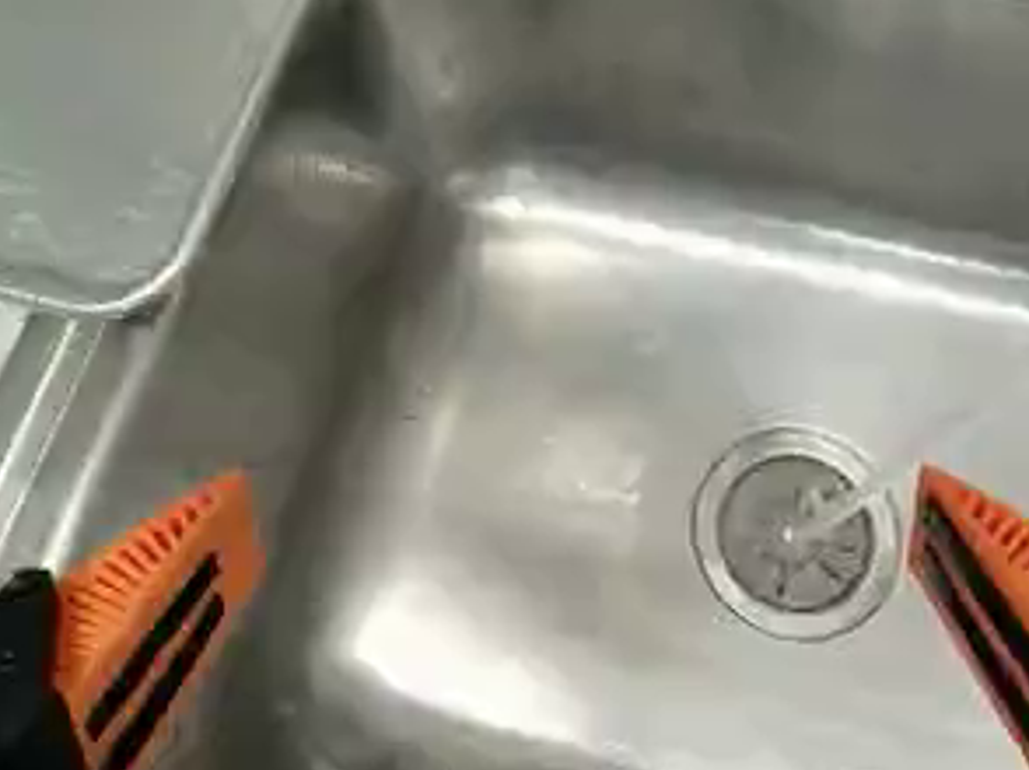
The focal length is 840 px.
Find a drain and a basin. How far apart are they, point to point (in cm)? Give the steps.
Drain: pixel (813, 589), depth ~ 45.7 cm
Basin: pixel (652, 187), depth ~ 49.3 cm
Offset in the image plane ~ 24.1 cm
Depth offset = 49.3 - 45.7 = 3.6 cm
Distance = sqrt(offset in the image plane**2 + depth offset**2) = sqrt(24.1**2 + 3.6**2) = 24.4 cm
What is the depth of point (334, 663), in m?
0.43
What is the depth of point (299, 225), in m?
0.36
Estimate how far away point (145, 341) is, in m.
0.29
